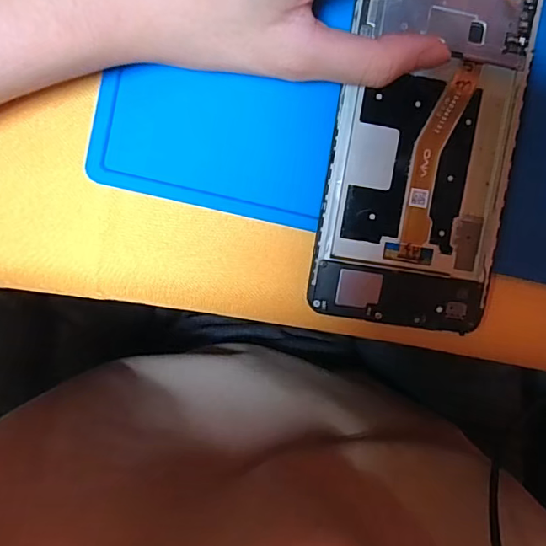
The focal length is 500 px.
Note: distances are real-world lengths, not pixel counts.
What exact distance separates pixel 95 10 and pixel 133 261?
9.2 centimetres

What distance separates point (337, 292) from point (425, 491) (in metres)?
0.203

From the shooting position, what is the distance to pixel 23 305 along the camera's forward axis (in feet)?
1.423

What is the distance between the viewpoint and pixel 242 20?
0.151 meters

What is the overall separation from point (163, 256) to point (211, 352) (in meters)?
0.222

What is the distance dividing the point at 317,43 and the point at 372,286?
3.58 inches

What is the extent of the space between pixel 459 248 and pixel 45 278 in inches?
6.42

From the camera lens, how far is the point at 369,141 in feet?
0.608

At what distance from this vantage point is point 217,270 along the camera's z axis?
0.207m

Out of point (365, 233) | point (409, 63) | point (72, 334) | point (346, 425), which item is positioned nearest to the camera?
point (409, 63)

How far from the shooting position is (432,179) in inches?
7.34

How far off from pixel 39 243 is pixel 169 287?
1.99 inches

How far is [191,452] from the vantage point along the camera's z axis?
351 mm

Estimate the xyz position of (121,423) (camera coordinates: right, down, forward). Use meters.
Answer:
(-0.092, 0.093, 0.351)

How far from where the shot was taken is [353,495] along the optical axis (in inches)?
12.66

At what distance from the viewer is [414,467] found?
0.344 meters

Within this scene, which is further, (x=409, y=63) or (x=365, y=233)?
(x=365, y=233)

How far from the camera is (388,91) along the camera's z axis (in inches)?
7.13

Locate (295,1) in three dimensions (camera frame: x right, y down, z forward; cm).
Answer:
(0.7, -8.4, 14.8)

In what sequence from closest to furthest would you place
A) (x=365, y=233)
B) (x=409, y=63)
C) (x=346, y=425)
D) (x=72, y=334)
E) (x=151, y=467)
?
(x=409, y=63) → (x=365, y=233) → (x=151, y=467) → (x=346, y=425) → (x=72, y=334)

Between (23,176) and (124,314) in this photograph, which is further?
(124,314)

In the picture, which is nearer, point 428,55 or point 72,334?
point 428,55

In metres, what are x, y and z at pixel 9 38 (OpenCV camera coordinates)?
(-0.074, -0.068, 0.152)
